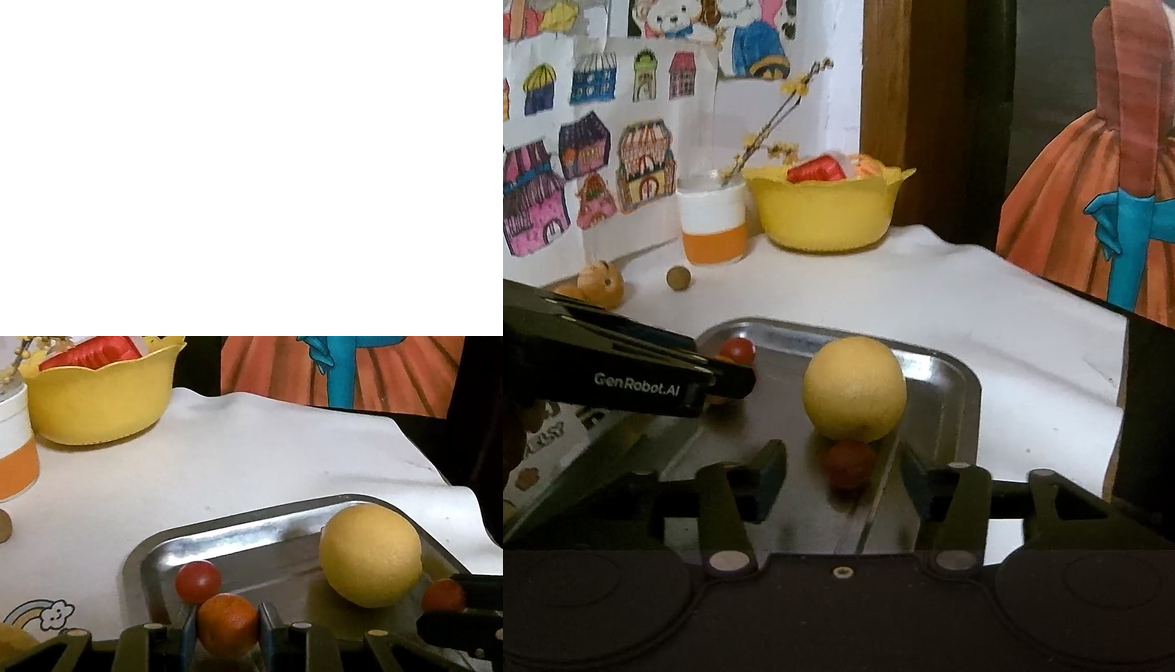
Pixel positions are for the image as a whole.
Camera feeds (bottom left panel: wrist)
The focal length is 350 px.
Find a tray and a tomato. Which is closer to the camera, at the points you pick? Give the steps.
Tray: pixel (271, 525), depth ≈ 23.7 cm
Tomato: pixel (198, 581), depth ≈ 18.5 cm
Comparison: 18.5 < 23.7
Answer: tomato
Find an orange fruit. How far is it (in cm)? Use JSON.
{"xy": [228, 631], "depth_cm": 13.5}
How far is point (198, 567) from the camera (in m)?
0.189
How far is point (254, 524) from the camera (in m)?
0.234
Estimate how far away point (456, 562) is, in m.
0.197
